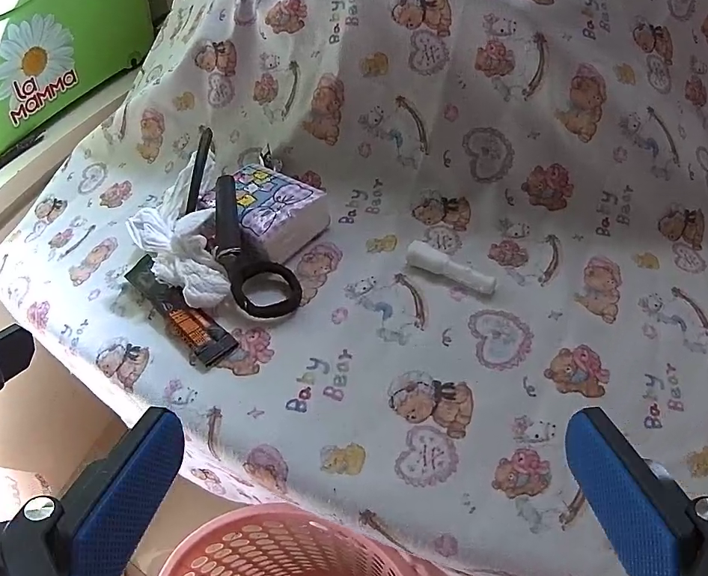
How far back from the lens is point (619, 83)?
22.7 cm
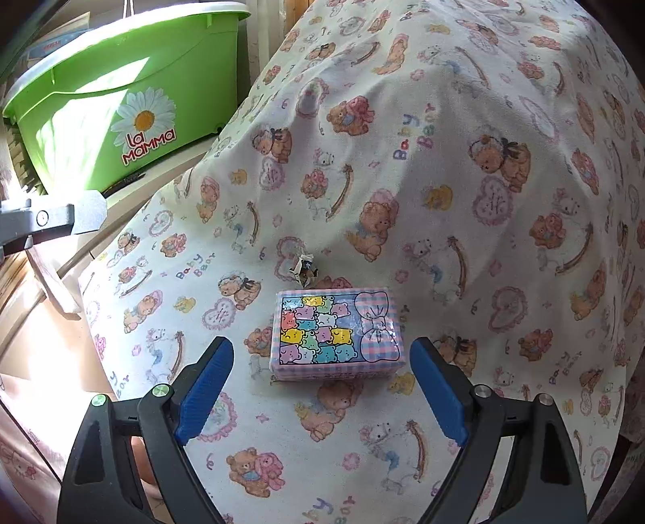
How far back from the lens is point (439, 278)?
14.9 cm
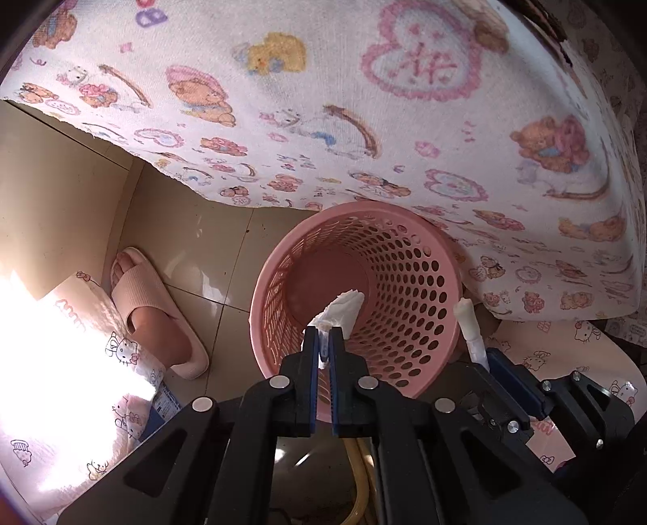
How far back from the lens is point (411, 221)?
24.6 cm
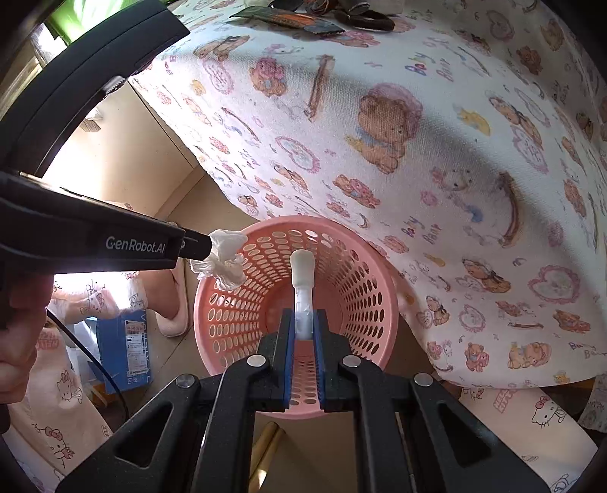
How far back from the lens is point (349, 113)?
7.9 cm
